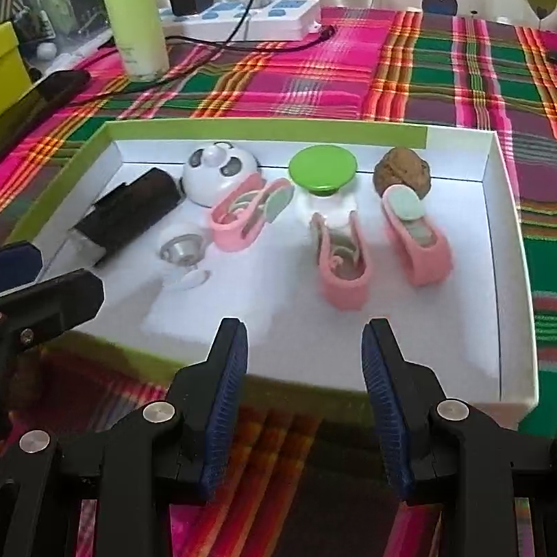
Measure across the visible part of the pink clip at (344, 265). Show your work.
Real size ≈ 3.7 cm
Endpoints: (339, 229), (350, 310)
Apparent size = sqrt((350 - 339)^2 + (310 - 229)^2) = 82 px
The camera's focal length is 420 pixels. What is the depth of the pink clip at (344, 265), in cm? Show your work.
Depth = focal length * real size / apparent size = 420 * 3.7 / 82 = 19.0 cm
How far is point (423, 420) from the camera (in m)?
0.07
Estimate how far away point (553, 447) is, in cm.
6.5
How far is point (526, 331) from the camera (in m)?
0.13
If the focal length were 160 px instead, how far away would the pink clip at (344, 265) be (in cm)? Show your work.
Depth = focal length * real size / apparent size = 160 * 3.7 / 82 = 7.2 cm
